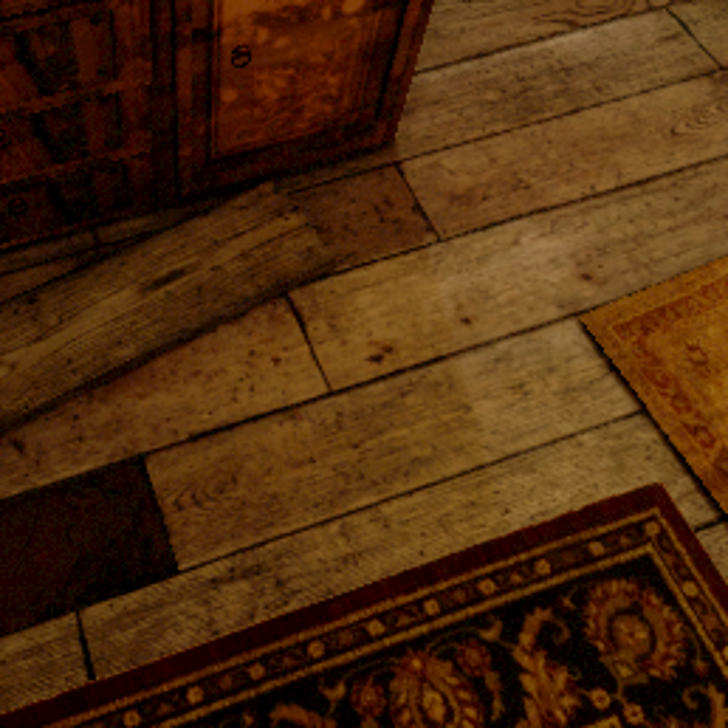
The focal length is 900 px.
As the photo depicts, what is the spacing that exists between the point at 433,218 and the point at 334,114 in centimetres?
34

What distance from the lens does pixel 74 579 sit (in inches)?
67.0

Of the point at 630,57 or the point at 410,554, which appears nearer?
the point at 410,554

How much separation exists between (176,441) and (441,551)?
53 cm

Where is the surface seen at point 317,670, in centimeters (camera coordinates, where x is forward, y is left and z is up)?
(169, 10, -51)

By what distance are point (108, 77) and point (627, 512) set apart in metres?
1.27

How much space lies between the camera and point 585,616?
5.98ft

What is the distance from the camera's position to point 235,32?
1626 mm

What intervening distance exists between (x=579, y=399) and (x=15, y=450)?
3.75 feet

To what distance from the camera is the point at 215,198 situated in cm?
207

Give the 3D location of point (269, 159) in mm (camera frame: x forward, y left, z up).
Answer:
(2051, 223, 477)

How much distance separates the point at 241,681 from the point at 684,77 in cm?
183

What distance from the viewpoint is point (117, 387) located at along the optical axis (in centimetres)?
184

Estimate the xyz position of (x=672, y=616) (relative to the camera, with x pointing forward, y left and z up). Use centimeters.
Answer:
(185, -51, -41)

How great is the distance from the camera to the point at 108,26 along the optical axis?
1457 millimetres

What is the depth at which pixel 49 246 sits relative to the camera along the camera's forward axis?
1948 millimetres

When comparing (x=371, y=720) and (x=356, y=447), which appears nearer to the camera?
(x=371, y=720)

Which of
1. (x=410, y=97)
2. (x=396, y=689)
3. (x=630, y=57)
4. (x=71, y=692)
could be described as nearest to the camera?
(x=71, y=692)

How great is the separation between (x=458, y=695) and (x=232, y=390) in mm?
660

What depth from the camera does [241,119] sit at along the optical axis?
187 cm

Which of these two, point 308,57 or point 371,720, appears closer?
point 371,720

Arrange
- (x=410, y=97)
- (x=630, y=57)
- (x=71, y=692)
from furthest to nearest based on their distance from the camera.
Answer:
(x=630, y=57) > (x=410, y=97) > (x=71, y=692)

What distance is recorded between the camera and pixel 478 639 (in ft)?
5.80
